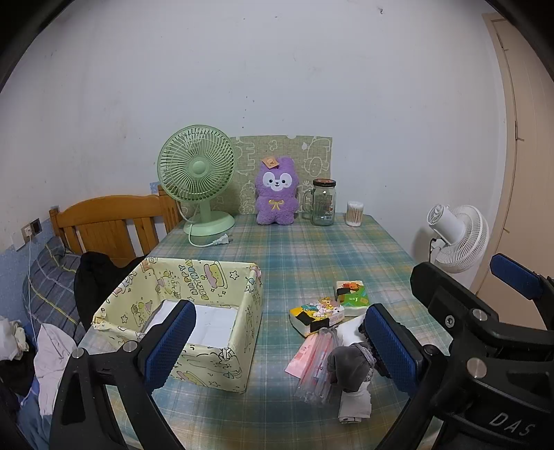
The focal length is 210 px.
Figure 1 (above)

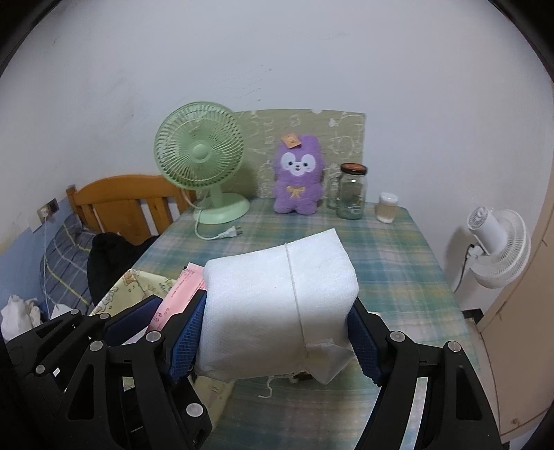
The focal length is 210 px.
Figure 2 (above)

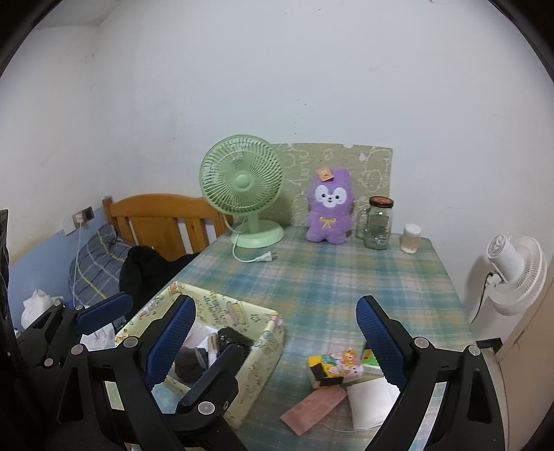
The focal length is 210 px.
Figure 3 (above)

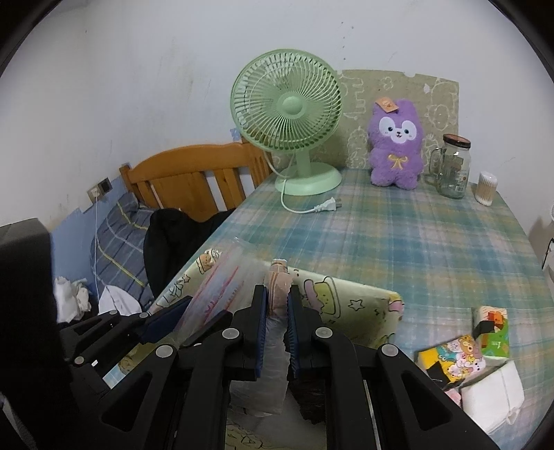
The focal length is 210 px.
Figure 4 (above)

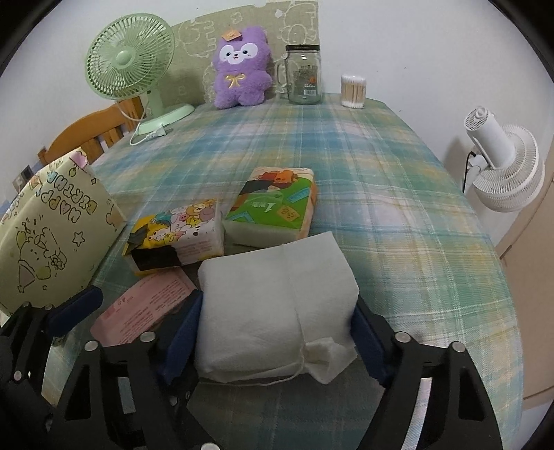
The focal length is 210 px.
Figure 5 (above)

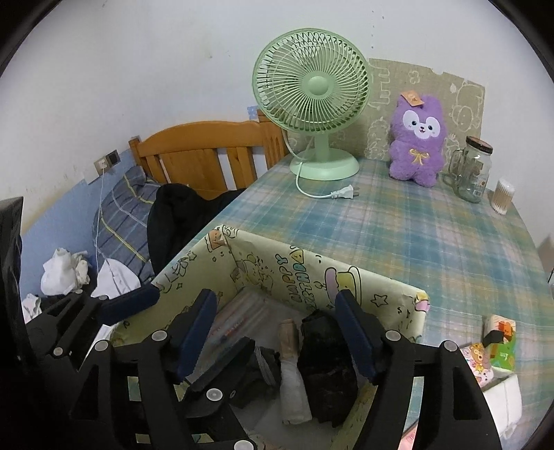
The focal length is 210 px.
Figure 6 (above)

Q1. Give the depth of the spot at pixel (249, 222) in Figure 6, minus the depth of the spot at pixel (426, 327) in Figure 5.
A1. 0.269 m.

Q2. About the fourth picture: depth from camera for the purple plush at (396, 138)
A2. 0.378 m.

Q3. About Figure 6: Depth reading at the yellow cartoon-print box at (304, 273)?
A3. 0.171 m.

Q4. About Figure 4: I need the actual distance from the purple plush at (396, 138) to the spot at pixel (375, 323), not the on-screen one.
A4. 0.410 m.

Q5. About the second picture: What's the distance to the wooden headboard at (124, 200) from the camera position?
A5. 0.762 m.

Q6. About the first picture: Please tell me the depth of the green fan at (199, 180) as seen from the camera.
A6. 0.506 m.

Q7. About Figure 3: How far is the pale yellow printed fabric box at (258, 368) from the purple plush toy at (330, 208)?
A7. 0.464 m.

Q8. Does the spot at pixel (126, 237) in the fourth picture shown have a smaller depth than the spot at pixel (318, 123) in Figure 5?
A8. No.

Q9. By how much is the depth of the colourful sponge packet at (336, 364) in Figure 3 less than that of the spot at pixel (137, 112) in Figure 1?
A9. 0.308 m.

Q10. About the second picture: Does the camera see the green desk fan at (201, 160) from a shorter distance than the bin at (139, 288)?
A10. No.

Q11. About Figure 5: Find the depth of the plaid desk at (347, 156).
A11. 0.227 m.

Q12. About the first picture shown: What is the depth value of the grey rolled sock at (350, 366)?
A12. 0.193 m.

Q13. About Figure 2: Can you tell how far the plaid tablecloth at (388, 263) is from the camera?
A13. 0.397 m.

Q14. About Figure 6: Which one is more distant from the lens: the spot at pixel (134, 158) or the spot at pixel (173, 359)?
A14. The spot at pixel (134, 158).

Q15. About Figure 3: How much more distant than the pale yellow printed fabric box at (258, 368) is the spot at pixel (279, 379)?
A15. 0.048 m.

